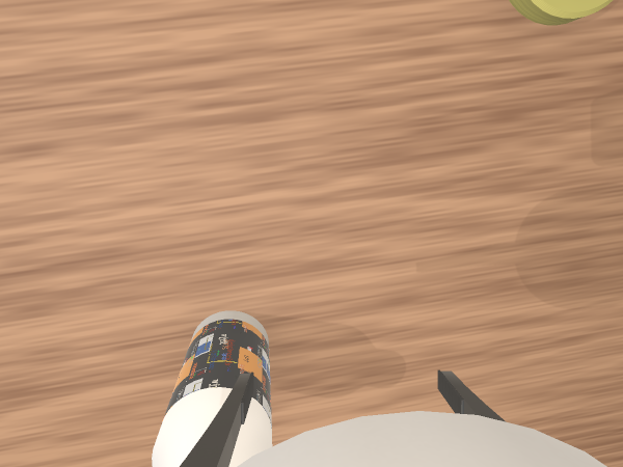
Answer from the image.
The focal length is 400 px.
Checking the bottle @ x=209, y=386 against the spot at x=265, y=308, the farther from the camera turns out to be the spot at x=265, y=308.
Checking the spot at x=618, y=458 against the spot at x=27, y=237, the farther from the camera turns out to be the spot at x=618, y=458.
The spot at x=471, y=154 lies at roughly 30.0 cm from the camera.
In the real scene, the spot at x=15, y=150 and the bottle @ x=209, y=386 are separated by 20.2 cm, point to point.
